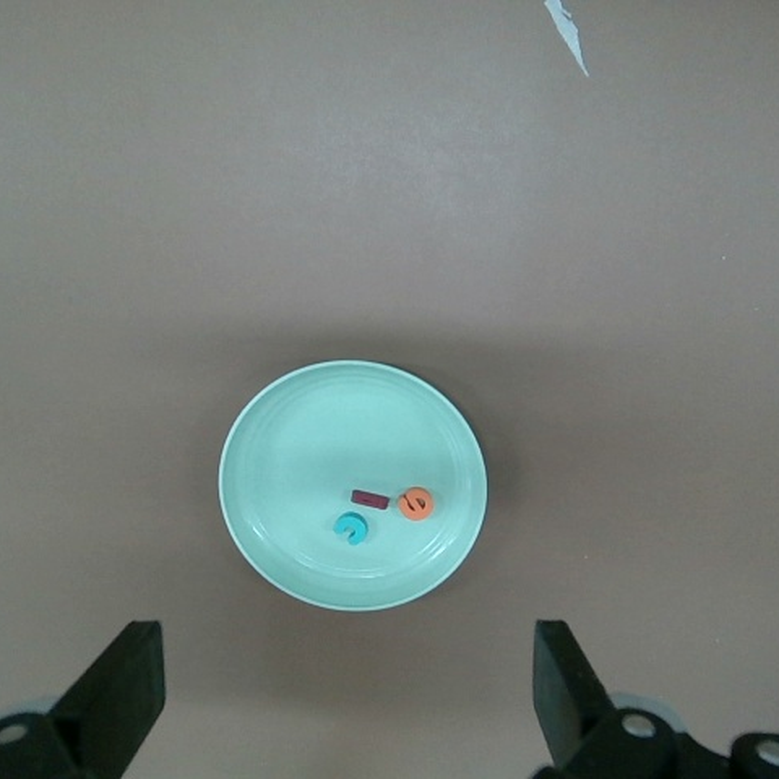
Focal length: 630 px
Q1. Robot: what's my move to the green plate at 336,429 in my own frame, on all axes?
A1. You'd move 1.2 inches to the left, 0.4 inches up and 12.4 inches forward.

